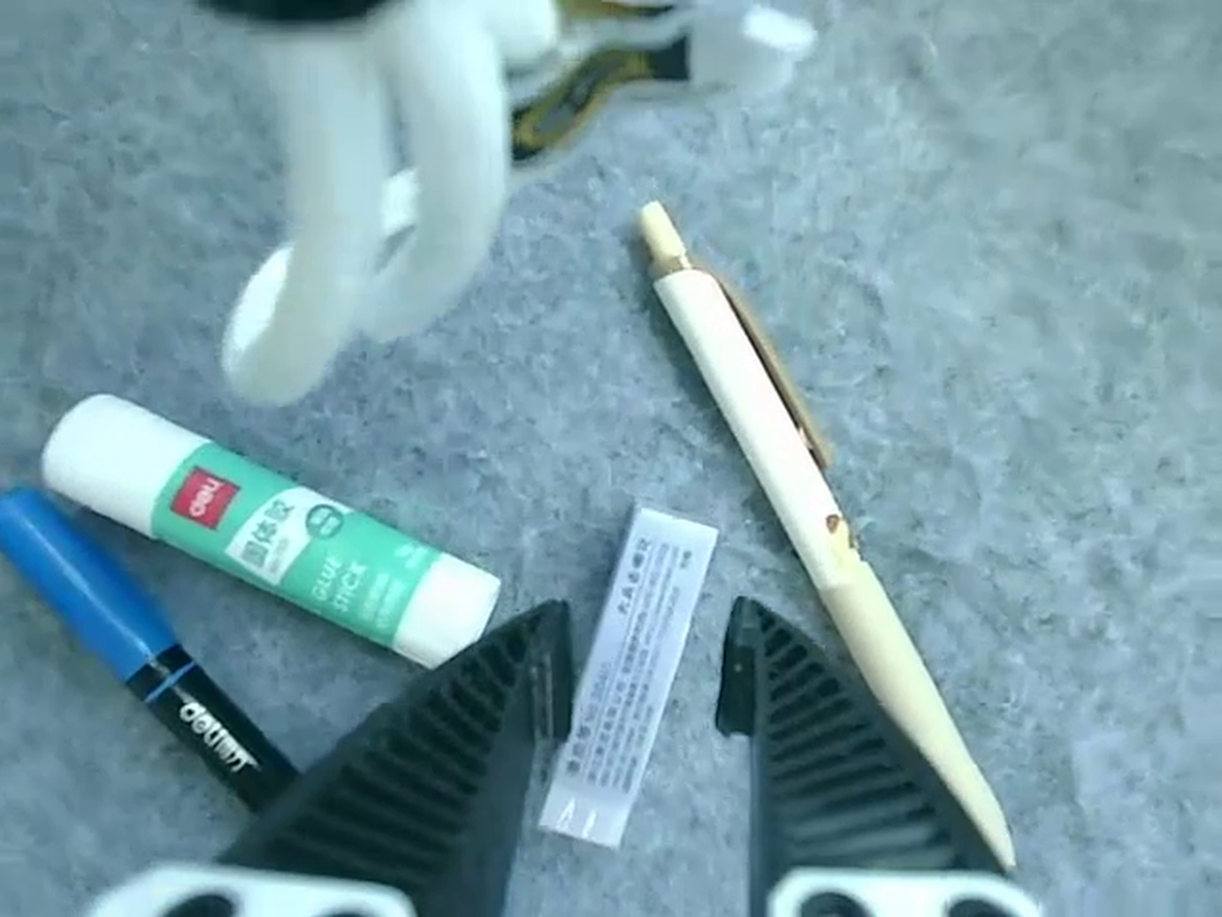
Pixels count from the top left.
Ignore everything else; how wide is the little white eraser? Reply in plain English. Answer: Around 0.016 m, I'd say.
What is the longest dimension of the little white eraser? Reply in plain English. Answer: I'd put the little white eraser at 0.059 m.
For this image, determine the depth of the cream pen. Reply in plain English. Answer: I'd say 0.158 m.
